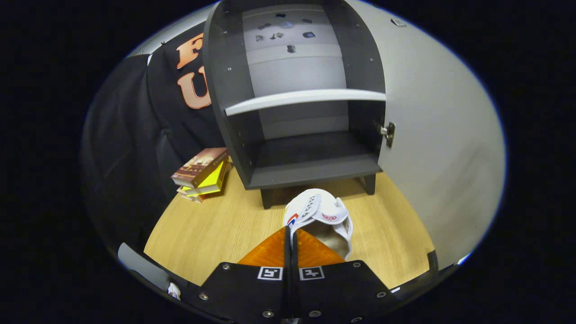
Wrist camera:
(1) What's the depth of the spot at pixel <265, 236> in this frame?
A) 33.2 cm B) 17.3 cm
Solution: A
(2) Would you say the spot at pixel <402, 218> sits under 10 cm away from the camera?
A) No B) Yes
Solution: A
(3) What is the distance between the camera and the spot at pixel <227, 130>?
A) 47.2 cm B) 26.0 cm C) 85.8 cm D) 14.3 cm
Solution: B
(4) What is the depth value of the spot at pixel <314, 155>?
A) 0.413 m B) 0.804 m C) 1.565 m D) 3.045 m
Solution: A
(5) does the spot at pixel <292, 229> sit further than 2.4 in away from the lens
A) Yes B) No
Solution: A
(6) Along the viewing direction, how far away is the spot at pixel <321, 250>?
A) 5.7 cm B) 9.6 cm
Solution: B
